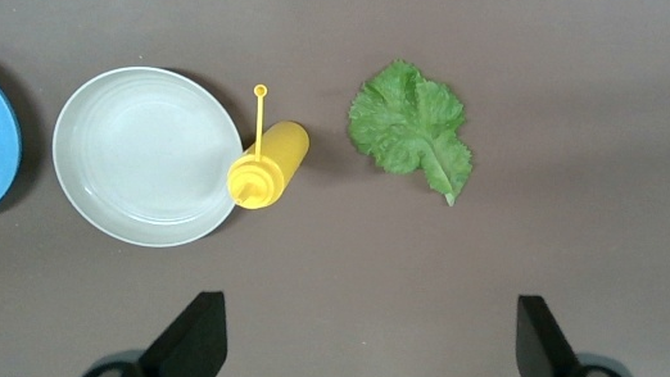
> Which is nearer in depth, the blue plate or the yellow squeeze bottle? Tell me briefly.
The yellow squeeze bottle is closer to the camera.
> What does the lettuce leaf measure across? (in mm) Tell me briefly.
It's about 146mm across.
> Camera distance of the lettuce leaf? (in mm) Tell me briefly.
That's 537mm.
